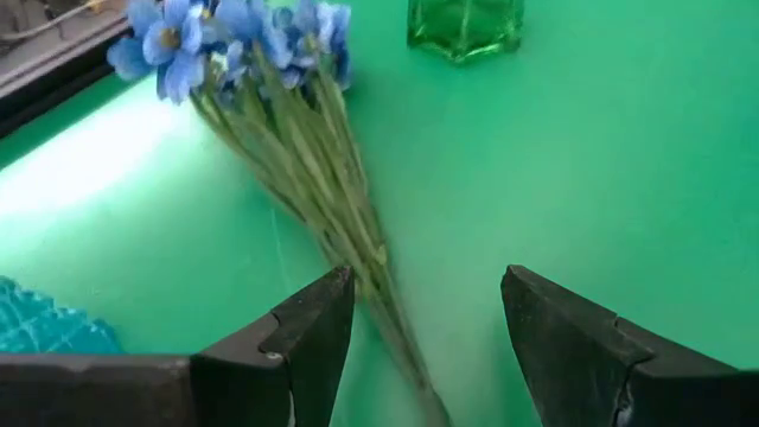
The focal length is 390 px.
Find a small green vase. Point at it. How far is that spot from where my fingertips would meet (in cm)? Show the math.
Where the fingertips would meet: at (418, 284), depth ≈ 11.0 cm
Small green vase: at (465, 29), depth ≈ 18.0 cm
Forward = object depth − fingertip depth = 18.0 − 11.0 = 7.0 cm
Right of the fingertips ≈ 2.9 cm
Down from the fingertips ≈ -10.8 cm
Total distance = √(forward² + right² + down²) = √(7.0² + 2.9² + (-10.8)²) = 13.2 cm
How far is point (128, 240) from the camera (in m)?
0.149
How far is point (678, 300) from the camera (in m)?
0.114
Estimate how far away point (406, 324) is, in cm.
11.7
